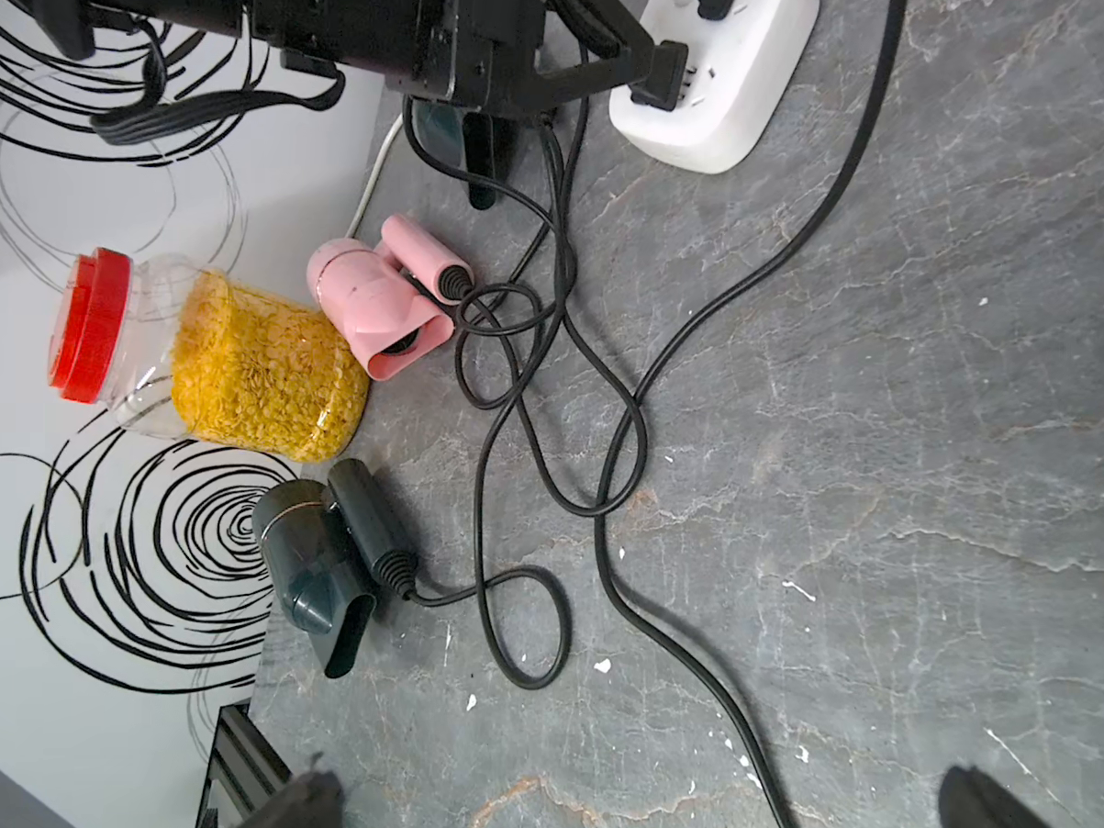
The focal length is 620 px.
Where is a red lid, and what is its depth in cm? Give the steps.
Location: (89, 322)
Edge pixels: (67, 398), (109, 251)
Size in the image = √((109 - 67)² + (398 - 251)²) = 153 px
Real size ≈ 10.4 cm
Depth = focal length × real size / size in the image = 620 × 10.4 / 153 = 42.1 cm
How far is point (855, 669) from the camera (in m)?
0.232
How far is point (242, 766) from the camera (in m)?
0.603
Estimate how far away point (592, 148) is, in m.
0.398
